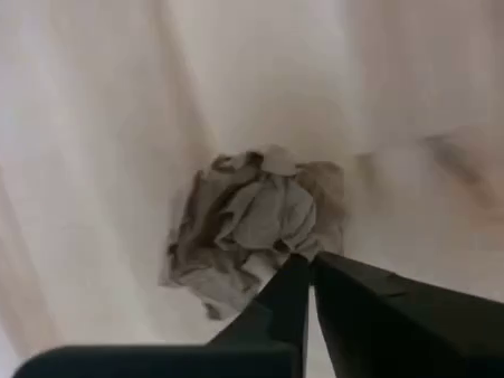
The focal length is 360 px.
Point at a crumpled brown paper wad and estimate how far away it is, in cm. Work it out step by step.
Position in the image: (250, 229)
Endpoints: (161, 275), (339, 168)
Span in the image = √((339 − 161)² + (275 − 168)²) = 208 px
Actual span ≈ 7.6 cm
Depth = focal length × actual span ÷ span in the image = 360 × 7.6 ÷ 208 = 13.2 cm
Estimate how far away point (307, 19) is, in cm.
11.0
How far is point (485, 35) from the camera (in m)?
0.107
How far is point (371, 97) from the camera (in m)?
0.114
